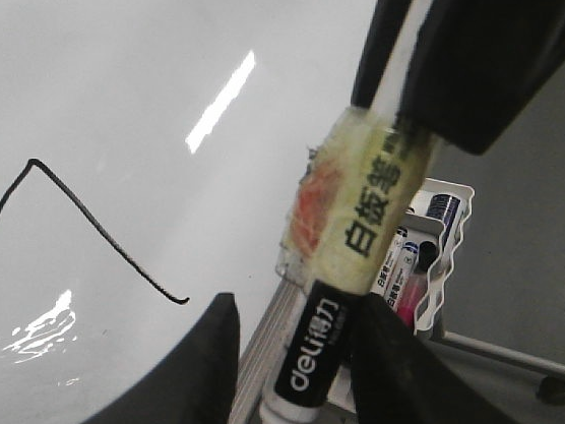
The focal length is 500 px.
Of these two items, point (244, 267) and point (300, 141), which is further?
point (300, 141)

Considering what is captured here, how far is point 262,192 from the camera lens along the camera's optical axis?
11.80 inches

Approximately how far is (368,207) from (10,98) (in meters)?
0.201

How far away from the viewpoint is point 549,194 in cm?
133.8

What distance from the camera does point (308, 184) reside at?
0.382 feet

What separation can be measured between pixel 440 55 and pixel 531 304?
1.232m

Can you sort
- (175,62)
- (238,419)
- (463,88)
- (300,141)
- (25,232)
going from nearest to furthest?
1. (238,419)
2. (463,88)
3. (25,232)
4. (175,62)
5. (300,141)

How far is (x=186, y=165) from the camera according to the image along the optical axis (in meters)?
0.273

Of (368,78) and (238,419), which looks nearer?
(238,419)

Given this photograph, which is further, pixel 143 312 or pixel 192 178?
pixel 192 178

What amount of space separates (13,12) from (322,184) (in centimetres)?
21.4

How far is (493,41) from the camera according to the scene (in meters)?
0.094

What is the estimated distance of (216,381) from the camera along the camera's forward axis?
84mm

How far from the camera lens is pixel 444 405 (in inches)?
2.92

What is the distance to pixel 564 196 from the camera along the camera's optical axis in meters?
1.322

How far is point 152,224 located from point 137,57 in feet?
0.305

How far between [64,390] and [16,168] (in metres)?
0.100

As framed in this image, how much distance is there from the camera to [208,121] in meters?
0.287

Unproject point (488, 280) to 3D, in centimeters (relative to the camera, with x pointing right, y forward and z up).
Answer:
(50.4, 123.0, -16.6)

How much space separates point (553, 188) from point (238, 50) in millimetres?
1285

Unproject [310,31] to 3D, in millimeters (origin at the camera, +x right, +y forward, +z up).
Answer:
(20, 350, 128)

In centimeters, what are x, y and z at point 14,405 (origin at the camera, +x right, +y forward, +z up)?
(-10.8, 21.1, -7.8)

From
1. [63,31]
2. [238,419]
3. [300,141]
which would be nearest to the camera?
[238,419]
